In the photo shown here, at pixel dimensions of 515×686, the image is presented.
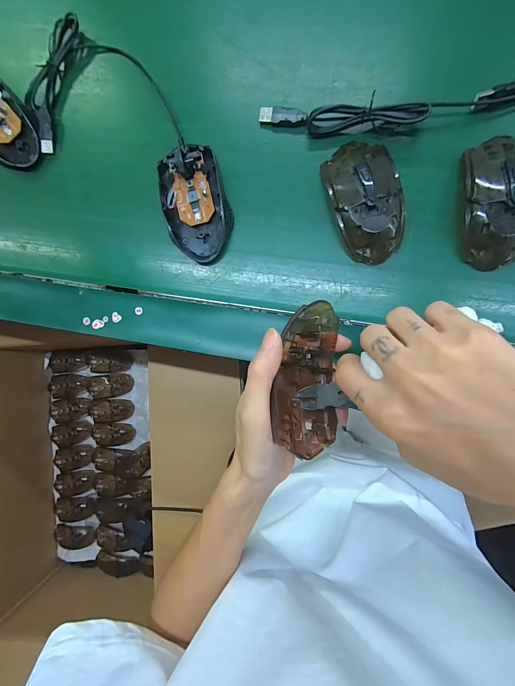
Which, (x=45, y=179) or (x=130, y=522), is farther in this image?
(x=130, y=522)

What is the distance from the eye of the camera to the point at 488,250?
0.251m

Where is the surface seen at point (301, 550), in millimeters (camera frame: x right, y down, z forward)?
(54, 255, 365)

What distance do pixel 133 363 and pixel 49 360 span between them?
223 mm

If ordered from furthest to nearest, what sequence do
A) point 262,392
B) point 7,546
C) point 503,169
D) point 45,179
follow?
point 7,546, point 45,179, point 503,169, point 262,392

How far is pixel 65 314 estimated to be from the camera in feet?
1.053

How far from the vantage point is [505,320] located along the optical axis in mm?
265

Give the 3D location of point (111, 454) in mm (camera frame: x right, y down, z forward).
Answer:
(-364, 277, 740)

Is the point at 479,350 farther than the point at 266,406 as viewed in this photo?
No

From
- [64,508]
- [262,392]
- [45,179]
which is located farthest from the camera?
[64,508]

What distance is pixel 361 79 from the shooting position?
11.22 inches

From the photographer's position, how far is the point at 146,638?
0.859 feet

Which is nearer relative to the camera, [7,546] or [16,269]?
[16,269]

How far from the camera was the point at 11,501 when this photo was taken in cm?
67.0

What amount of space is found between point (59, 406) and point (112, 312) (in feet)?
1.979

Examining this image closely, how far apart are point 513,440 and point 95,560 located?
957 millimetres

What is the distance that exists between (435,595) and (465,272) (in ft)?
0.922

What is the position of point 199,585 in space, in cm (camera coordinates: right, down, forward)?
(-5.2, 22.0, 26.9)

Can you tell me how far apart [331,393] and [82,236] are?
309 mm

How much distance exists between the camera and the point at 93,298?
12.61 inches

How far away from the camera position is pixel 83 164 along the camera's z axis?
12.85 inches

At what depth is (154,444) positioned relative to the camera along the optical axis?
567 mm

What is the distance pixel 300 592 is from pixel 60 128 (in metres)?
0.544
